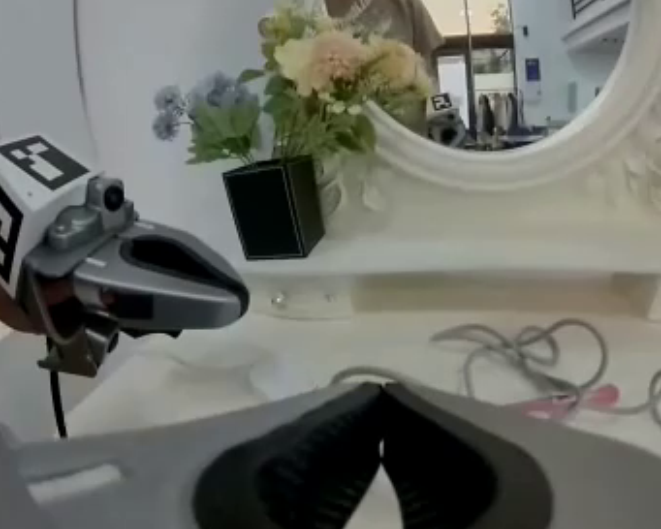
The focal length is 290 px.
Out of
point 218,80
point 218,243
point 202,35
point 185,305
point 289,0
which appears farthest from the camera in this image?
point 218,243

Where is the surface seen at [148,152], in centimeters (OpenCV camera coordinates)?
(-42.0, -24.2, 60.0)

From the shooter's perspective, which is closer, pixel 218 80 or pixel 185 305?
pixel 185 305

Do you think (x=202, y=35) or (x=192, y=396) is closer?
(x=192, y=396)

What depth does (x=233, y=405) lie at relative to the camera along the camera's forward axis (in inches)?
12.10

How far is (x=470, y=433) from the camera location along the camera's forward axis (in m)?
0.067

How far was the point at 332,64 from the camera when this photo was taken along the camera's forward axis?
0.813 feet

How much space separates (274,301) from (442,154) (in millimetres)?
303

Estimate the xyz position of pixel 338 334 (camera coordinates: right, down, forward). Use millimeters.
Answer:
(9, 90, 378)

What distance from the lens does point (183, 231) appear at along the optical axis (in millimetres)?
233

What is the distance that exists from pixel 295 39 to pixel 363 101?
0.345 feet

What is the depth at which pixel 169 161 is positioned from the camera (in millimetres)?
580

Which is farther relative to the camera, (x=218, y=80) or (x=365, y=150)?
(x=218, y=80)

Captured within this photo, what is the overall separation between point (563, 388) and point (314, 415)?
257 mm

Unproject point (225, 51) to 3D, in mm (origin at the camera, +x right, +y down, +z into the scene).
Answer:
(-190, -351, 419)

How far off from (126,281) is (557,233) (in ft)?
1.467

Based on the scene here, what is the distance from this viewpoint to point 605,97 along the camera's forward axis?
24.4 centimetres

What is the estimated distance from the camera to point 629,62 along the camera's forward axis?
0.666 ft

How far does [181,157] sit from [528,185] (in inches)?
24.59

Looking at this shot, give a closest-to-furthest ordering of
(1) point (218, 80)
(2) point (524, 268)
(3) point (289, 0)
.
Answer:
(2) point (524, 268) < (3) point (289, 0) < (1) point (218, 80)

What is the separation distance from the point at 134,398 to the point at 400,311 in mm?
369

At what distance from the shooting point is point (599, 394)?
0.192m

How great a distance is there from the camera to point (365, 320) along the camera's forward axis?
39.1 cm
